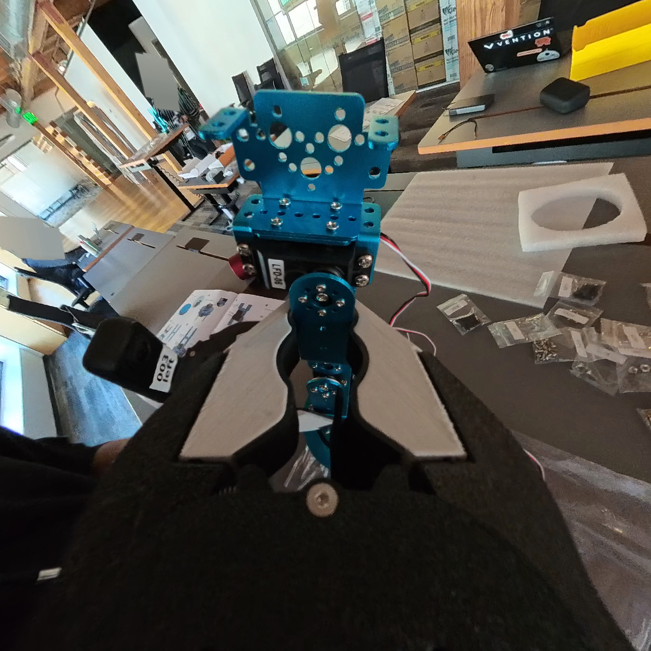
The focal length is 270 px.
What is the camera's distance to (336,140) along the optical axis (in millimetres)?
93

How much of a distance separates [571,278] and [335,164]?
378 mm

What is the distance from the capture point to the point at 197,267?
160.7cm

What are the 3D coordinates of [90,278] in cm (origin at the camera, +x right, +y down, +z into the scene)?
(-239.2, -48.1, 277.9)

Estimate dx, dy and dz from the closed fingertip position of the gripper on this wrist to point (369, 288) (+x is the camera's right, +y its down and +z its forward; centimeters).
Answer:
(7.7, -4.9, 32.3)

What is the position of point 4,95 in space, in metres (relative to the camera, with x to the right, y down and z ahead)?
(-5.823, -4.181, 4.956)

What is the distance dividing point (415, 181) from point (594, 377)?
19.08 inches

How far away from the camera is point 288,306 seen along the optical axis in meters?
0.119

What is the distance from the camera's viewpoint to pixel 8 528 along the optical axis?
217mm

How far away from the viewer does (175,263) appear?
1.789 meters

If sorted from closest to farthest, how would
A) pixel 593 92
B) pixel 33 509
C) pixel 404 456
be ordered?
pixel 404 456
pixel 33 509
pixel 593 92

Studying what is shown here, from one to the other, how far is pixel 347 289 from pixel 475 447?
63 millimetres

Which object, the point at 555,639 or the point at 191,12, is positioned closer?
the point at 555,639

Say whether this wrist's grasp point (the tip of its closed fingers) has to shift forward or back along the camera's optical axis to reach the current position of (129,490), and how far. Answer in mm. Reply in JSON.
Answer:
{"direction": "back", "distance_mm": 96}

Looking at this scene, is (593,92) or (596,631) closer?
(596,631)

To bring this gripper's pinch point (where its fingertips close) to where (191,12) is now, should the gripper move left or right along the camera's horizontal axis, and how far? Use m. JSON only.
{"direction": "left", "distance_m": 2.180}

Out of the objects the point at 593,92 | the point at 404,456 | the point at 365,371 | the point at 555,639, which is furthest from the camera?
the point at 593,92

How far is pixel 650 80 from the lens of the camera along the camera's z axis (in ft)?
2.734

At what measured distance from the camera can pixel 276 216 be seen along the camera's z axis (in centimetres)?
10.2

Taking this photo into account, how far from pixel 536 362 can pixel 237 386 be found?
34.2 cm

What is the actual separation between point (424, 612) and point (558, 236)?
17.94 inches

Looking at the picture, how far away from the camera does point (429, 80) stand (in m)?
3.449

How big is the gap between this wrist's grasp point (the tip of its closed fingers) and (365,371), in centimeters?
7.3

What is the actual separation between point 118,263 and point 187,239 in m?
1.211

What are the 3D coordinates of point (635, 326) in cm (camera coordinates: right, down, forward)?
(31.9, 0.1, 28.1)

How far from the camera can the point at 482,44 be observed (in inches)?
45.37

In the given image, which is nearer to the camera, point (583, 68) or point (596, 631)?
point (596, 631)
